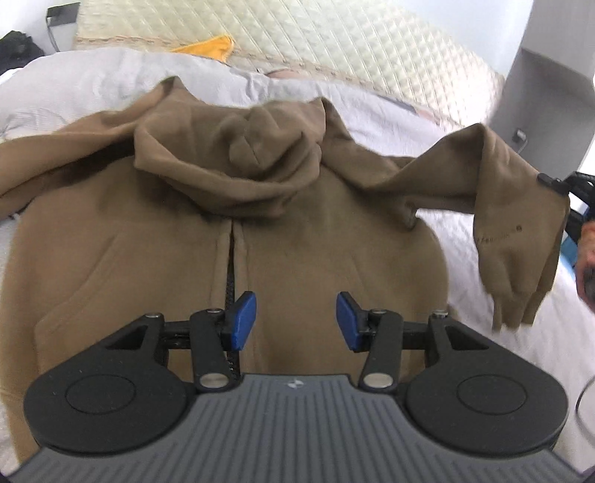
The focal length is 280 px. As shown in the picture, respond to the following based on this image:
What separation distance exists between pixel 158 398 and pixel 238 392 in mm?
19

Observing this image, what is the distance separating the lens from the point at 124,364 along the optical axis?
61 mm

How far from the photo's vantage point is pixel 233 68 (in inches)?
23.81

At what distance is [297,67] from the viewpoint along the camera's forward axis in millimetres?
837

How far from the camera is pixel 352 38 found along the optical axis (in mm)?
800

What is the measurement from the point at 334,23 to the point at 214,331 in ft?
3.347

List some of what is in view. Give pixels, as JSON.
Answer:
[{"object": "hoodie", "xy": [298, 237]}]

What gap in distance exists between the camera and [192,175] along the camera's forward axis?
0.861ft

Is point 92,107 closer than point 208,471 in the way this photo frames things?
No

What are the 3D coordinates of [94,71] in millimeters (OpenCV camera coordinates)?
(-473, -382, 434)

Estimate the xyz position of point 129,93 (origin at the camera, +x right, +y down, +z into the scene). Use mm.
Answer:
(-355, -300, 454)

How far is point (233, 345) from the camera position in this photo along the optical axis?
0.090 meters

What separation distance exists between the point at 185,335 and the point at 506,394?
0.099m

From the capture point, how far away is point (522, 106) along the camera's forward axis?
111.5 cm

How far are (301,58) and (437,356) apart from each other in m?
0.985

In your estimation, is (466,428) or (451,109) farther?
(451,109)

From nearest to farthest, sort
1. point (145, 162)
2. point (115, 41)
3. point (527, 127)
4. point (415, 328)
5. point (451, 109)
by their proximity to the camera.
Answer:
point (415, 328) < point (145, 162) < point (115, 41) < point (451, 109) < point (527, 127)

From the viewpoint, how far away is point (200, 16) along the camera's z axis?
64.6cm
